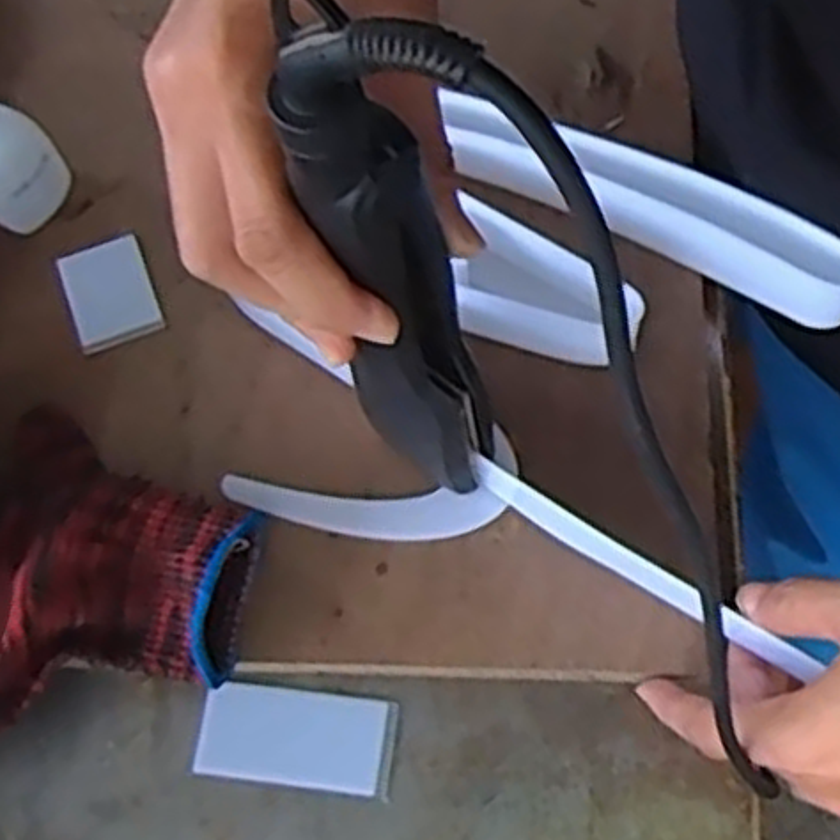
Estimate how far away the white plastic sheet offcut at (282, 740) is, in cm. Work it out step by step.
Opposite edges: (199, 725), (392, 751)
Physical span ≈ 8.2 cm
Span in the image = √((392 − 199)² + (751 − 725)²) = 195 px
Focal length ≈ 1160 px
Distance = focal length × physical span ÷ span in the image = 1160 × 8.2 ÷ 195 = 48.8 cm
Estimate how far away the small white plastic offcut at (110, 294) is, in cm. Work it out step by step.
Opposite edges: (93, 246), (125, 342)
Physical span ≈ 4.8 cm
Span in the image = √((125 − 93)² + (342 − 246)²) = 101 px
Distance = focal length × physical span ÷ span in the image = 1160 × 4.8 ÷ 101 = 55.1 cm
